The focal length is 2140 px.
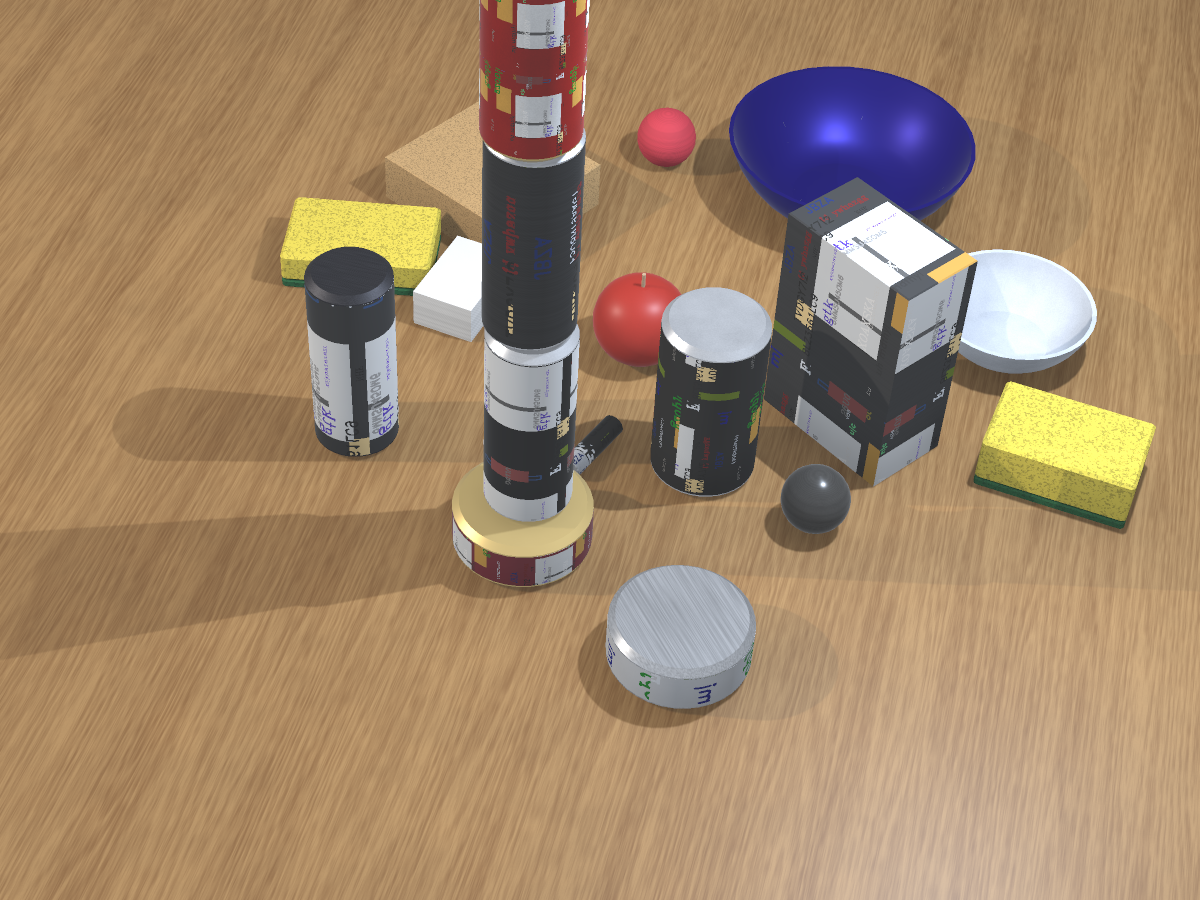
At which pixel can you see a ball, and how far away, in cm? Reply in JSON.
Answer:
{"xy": [815, 498], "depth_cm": 129.0}

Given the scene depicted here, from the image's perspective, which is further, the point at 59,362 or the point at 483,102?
the point at 59,362

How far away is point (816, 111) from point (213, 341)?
48.1 centimetres

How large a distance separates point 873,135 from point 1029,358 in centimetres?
27.2

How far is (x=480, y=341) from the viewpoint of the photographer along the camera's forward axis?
143.1cm

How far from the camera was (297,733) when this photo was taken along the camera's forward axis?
1196 mm

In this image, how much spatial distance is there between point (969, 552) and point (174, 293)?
559 millimetres

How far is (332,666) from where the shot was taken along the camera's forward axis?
1.231m

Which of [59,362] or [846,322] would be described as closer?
[846,322]

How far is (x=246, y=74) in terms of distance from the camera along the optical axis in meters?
1.632

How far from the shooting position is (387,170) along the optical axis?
1515mm

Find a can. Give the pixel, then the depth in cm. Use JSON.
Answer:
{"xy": [520, 541], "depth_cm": 125.8}

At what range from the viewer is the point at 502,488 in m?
1.250

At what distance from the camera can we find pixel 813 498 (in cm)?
129.0

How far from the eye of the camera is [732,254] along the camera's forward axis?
1506 mm

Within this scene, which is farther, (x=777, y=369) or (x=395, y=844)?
(x=777, y=369)

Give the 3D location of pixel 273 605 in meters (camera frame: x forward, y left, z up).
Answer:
(1.261, 0.192, -0.091)

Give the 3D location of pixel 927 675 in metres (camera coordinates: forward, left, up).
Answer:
(1.245, -0.190, -0.131)

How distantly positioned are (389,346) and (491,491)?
11.4cm
